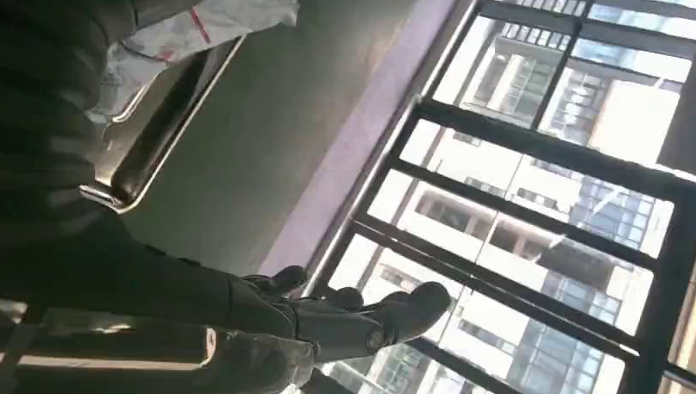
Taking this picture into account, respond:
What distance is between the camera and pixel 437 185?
290.5 cm

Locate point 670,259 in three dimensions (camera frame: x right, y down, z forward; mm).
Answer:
(2085, 407, 2369)

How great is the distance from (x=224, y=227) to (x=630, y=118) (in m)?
3.157

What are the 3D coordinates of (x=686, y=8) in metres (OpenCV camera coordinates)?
(2.409, -1.347, 2.638)

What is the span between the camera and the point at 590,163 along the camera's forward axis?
8.649 feet

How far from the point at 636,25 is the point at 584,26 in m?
0.335

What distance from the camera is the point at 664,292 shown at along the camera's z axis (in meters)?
2.317

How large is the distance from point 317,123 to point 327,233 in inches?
82.17

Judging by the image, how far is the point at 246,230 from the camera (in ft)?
2.047

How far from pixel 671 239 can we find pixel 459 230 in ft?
4.413

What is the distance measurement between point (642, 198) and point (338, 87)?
2822 millimetres

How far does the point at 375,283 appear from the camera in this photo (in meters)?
2.750

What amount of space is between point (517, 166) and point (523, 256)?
69.2 cm

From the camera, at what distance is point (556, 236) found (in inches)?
103.23

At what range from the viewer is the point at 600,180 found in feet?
8.760

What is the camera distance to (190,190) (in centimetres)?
48.2

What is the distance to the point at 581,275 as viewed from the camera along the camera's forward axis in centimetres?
249.7

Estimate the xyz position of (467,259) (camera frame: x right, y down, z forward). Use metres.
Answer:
(0.858, 0.454, 2.677)
